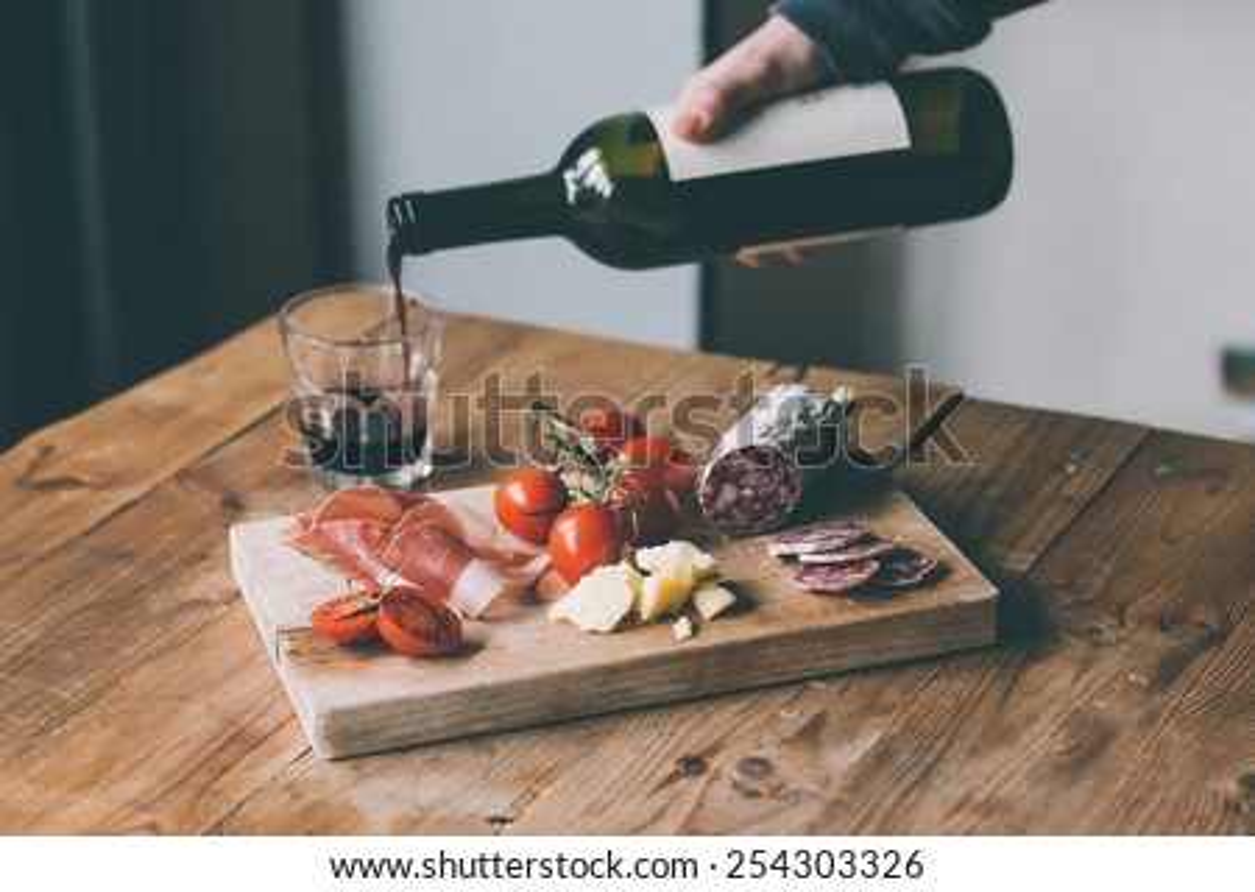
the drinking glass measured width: 0.07m
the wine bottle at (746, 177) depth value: 1.28m
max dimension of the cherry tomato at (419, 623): 0.04m
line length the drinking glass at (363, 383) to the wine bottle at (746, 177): 0.23m
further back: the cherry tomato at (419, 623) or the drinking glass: the drinking glass
